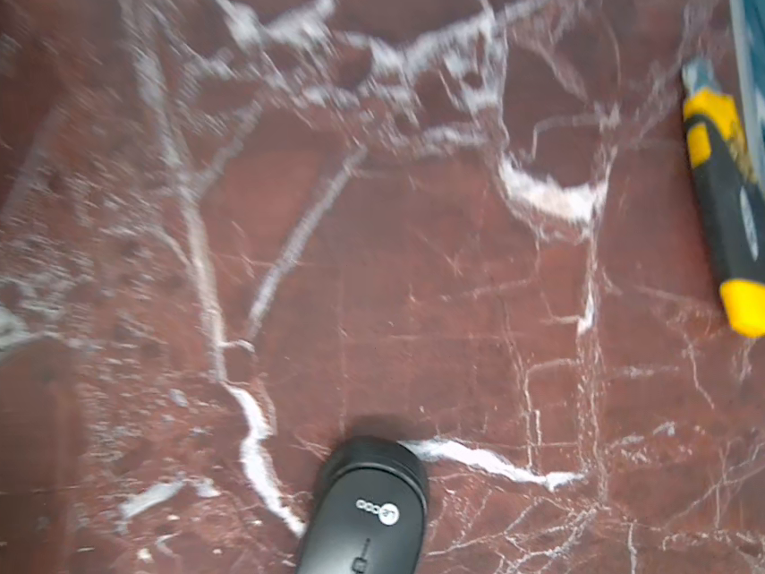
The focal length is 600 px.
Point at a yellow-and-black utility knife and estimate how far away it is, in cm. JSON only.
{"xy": [729, 192], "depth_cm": 34.5}
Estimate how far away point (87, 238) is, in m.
0.33
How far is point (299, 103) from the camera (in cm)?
34.5
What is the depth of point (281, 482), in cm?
32.3
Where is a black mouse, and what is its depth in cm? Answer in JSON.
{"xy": [359, 550], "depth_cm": 29.5}
